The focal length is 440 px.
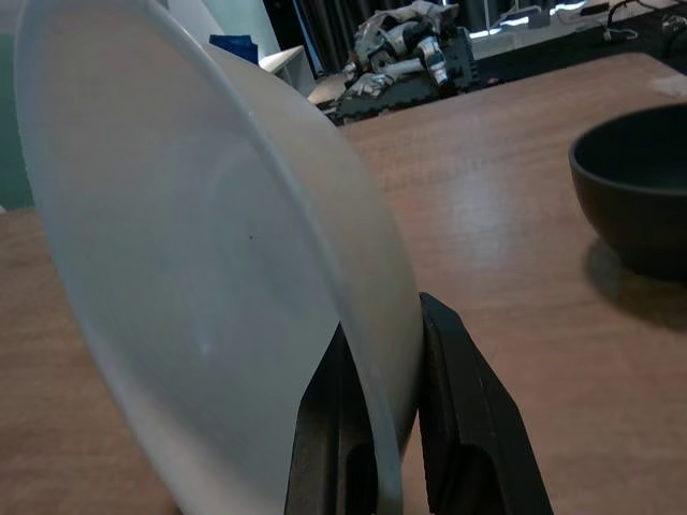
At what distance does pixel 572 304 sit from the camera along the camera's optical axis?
0.224 metres

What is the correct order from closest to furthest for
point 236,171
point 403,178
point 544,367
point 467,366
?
point 467,366, point 236,171, point 544,367, point 403,178

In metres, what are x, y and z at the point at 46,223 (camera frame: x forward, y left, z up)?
(0.153, 0.106, 0.011)

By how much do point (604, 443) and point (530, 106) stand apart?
0.373 metres

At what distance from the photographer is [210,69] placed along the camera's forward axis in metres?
0.061

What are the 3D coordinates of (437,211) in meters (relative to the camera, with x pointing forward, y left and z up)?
(0.339, -0.072, 0.033)

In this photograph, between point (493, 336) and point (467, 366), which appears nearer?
point (467, 366)

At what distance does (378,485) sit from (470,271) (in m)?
0.214

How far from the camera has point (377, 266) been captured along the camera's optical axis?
70mm

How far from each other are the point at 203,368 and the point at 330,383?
105 mm

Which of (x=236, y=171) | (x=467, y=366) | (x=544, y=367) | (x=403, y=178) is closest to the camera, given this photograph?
(x=467, y=366)

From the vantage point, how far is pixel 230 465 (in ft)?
0.480

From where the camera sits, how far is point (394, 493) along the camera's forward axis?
2.75 inches

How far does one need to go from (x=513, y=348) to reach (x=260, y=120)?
0.193m

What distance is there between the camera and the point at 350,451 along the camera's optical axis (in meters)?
0.063

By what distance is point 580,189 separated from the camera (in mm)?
222

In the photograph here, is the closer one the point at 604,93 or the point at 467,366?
the point at 467,366

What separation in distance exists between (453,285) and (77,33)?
220 mm

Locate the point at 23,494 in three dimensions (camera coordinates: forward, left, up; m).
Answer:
(0.229, 0.169, -0.126)

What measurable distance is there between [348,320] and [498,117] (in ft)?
1.470

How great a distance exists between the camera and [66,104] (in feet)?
0.400

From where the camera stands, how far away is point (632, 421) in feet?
0.556

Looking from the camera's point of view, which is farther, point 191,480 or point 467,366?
point 191,480
